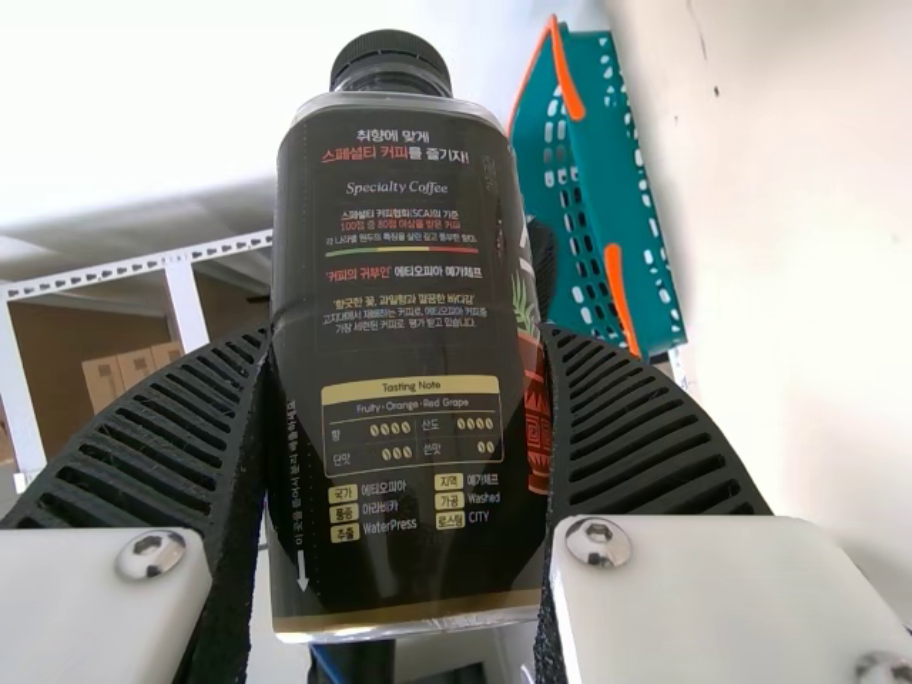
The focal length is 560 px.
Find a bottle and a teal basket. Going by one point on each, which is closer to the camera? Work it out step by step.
Bottle: pixel (408, 356), depth ≈ 9.7 cm
Teal basket: pixel (614, 213), depth ≈ 53.2 cm
Compare the depths: 9.7 < 53.2
Closer: bottle
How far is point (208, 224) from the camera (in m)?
1.298
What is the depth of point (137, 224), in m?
1.199
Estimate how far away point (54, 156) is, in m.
0.838
